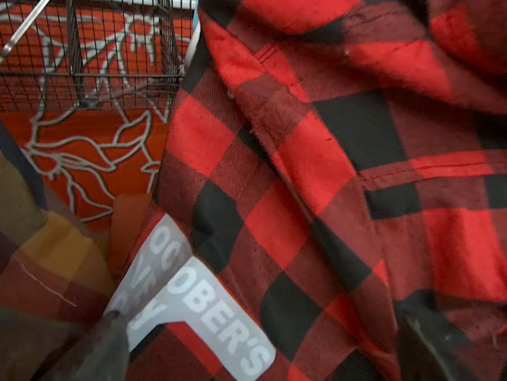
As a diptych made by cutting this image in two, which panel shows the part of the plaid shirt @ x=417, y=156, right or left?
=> right
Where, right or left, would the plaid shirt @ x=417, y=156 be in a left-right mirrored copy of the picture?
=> left
